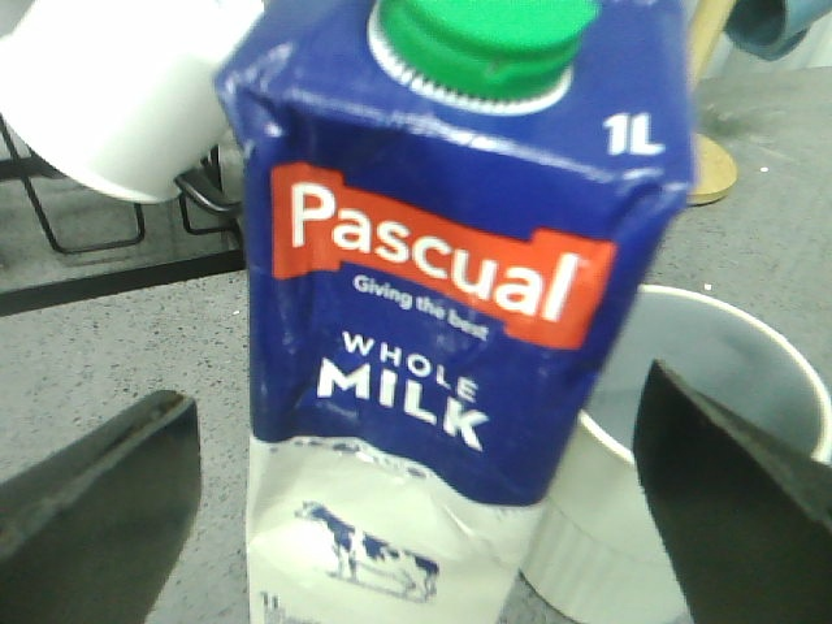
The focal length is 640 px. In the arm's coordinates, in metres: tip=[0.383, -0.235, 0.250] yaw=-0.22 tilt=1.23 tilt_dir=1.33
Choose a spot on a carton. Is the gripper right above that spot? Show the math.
Carton: at (443, 324)
Going straight down, the gripper lands at: (386, 595)
Gap right in the picture ≈ 0.000 m
Gap up in the picture ≈ 0.007 m
Picture right, in the arm's axes = (cos(yaw), sin(yaw)) = (cos(-0.22), sin(-0.22)) = (0.976, -0.218)
Picture up, in the arm's axes = (-sin(yaw), cos(yaw)) = (0.218, 0.976)
Move = gap right · picture right + gap up · picture up = 0.000 · (0.976, -0.218) + 0.007 · (0.218, 0.976) = (0.002, 0.007) m
Goal = tip + move = (0.383, -0.235) + (0.002, 0.007) = (0.385, -0.228) m
Length of the move = √(0.002² + 0.007²) = 0.007 m
Lined up (within 0.02 m)? 0.007 < 0.02, so yes
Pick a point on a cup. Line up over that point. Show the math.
Cup: at (601, 533)
Going straight down, the gripper lands at: (386, 595)
Gap right in the picture ≈ 0.065 m
Gap up in the picture ≈ 0.032 m
Picture right, in the arm's axes = (cos(yaw), sin(yaw)) = (cos(-0.22), sin(-0.22)) = (0.976, -0.218)
Picture up, in the arm's axes = (-sin(yaw), cos(yaw)) = (0.218, 0.976)
Move = gap right · picture right + gap up · picture up = 0.065 · (0.976, -0.218) + 0.032 · (0.218, 0.976) = (0.070, 0.017) m
Goal = tip + move = (0.383, -0.235) + (0.070, 0.017) = (0.453, -0.218) m
Length of the move = √(0.070² + 0.017²) = 0.072 m
Already lined up (within 0.02 m)? 0.072 ≥ 0.02, so no
